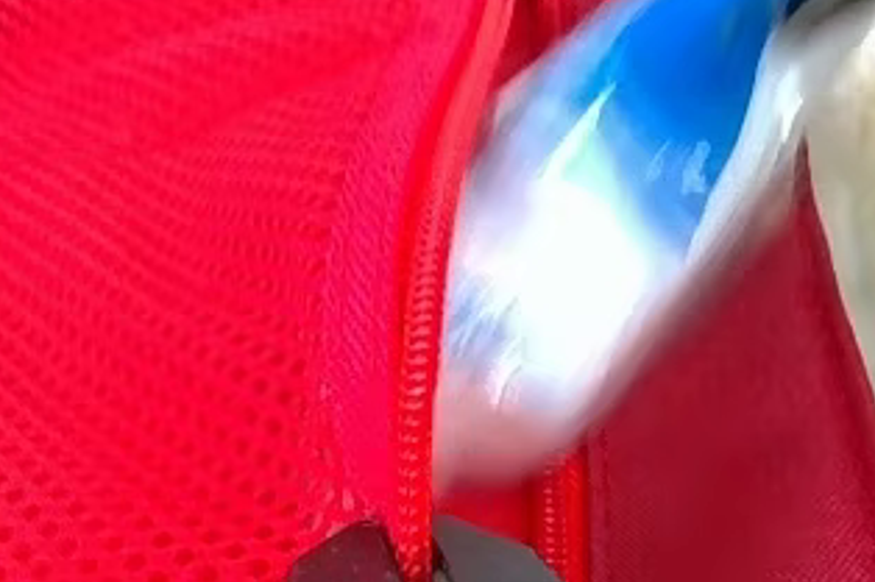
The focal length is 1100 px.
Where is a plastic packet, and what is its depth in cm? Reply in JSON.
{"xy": [628, 171], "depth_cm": 12.9}
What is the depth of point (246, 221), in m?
0.153
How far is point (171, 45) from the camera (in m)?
0.186
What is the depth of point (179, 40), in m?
0.186
